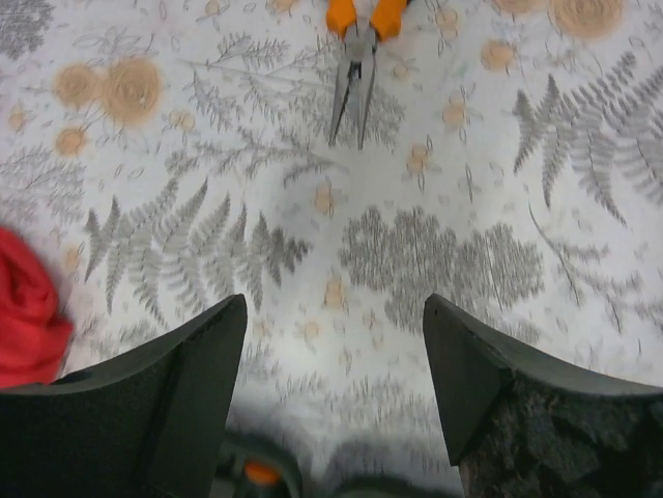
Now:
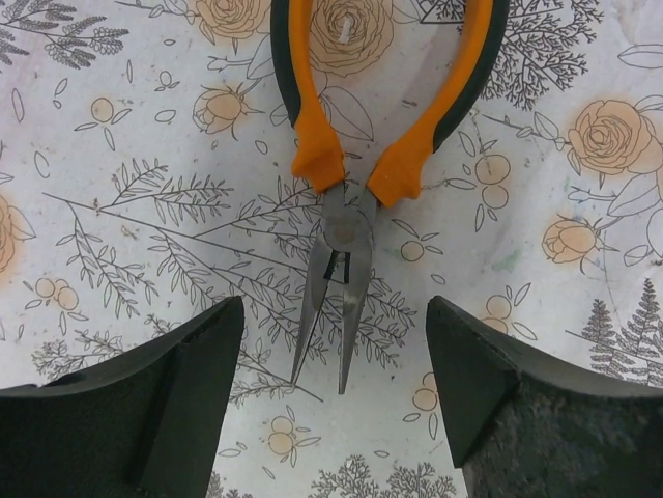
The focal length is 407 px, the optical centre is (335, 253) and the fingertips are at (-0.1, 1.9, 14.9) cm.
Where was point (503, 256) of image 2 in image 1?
[457, 69]
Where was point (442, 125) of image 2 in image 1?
out of view
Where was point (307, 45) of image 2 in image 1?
out of view
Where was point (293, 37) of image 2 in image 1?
out of view
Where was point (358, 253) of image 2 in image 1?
[366, 62]
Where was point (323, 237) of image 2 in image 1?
[345, 55]
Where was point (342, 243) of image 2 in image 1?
[356, 56]
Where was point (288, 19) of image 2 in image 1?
out of view
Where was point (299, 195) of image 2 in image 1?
[330, 44]
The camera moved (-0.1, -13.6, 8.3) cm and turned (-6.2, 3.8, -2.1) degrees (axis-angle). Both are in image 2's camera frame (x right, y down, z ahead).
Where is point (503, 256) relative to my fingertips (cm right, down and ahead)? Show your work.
In image 1: (457, 69)
Lens distortion: small
Corrected for the turn = (457, 69) rotated by (6.2, -3.8, 2.1) degrees = (442, 22)
Parallax in y = 22 - 256 = -234 px
Pixels from centre = 22 - 253 = -231 px
Depth = (focal length · move down - pixels from centre · move ahead) / parallax = (407 · (-13.6) - (-231) · 8.3) / (-234) = (-5535.2 - (-1917.3)) / (-234) = -3617.9 / (-234) = 15.5 cm
Right of the camera = (x - centre x) · depth / focal length = (503 - 335) · 15.5 / 407 = 6.4 cm
Down from the camera = (y - centre y) · depth / focal length = (256 - 253) · 15.5 / 407 = 0.1 cm
From the fingertips = (right, down, depth) - fingertips = (6.4, 0.1, 15.5) - (-0.1, 1.9, 14.9) = (6.5, -1.8, 0.6) cm
Between the fingers? no
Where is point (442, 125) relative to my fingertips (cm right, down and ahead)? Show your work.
In image 1: out of view, so can't triangulate
Depth ≈ 13.3 cm
Right of the camera = (x - centre x) · depth / focal length = (442 - 335) · 13.3 / 407 = 3.5 cm
Down from the camera = (y - centre y) · depth / focal length = (125 - 253) · 13.3 / 407 = -4.2 cm
From the fingertips = (right, down, depth) - fingertips = (3.5, -4.2, 13.3) - (-0.1, 1.9, 14.9) = (3.6, -6.1, -1.6) cm
Between the fingers? no
